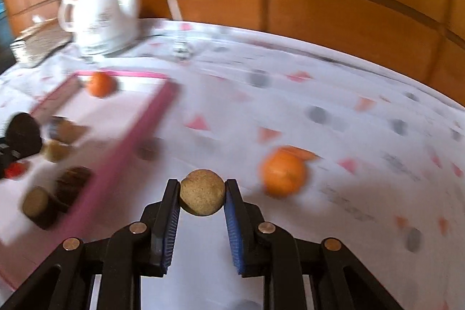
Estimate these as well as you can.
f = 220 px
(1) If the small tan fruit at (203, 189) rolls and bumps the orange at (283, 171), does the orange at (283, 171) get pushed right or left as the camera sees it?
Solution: right
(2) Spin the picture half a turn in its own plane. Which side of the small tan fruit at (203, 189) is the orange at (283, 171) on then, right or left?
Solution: left
